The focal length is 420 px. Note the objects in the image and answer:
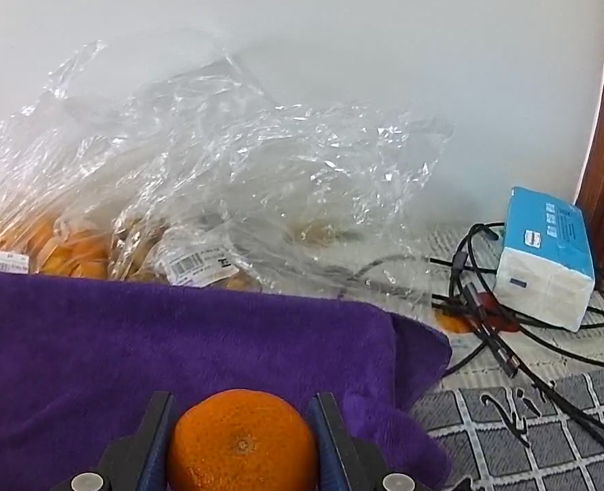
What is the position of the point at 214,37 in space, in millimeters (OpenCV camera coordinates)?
(-69, -184, 332)

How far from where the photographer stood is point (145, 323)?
28.0 centimetres

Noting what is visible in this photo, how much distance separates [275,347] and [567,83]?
1.373 feet

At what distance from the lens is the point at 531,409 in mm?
245

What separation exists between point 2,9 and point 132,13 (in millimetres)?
135

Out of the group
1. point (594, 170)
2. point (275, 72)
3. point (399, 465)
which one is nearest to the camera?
point (399, 465)

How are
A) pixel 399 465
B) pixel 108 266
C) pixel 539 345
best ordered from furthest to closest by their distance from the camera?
pixel 108 266, pixel 539 345, pixel 399 465

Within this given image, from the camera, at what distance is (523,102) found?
38.8cm

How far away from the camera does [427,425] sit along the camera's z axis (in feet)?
0.766

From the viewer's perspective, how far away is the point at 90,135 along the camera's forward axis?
1.061ft

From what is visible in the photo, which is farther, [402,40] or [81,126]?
[402,40]

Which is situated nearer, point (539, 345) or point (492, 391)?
point (492, 391)

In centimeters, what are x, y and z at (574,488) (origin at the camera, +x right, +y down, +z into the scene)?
(18.1, 14.2, 19.2)

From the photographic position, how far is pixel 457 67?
366 millimetres

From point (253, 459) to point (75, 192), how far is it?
1.092ft

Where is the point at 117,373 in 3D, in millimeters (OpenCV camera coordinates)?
(-121, 84, 251)

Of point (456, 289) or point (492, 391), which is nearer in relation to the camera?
point (492, 391)

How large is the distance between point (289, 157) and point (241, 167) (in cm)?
3.9

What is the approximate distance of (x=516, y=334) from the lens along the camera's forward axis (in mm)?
304

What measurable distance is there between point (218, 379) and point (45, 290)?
154mm

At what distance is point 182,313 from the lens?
278 millimetres

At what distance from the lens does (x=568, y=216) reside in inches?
14.12

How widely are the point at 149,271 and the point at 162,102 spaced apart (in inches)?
5.84
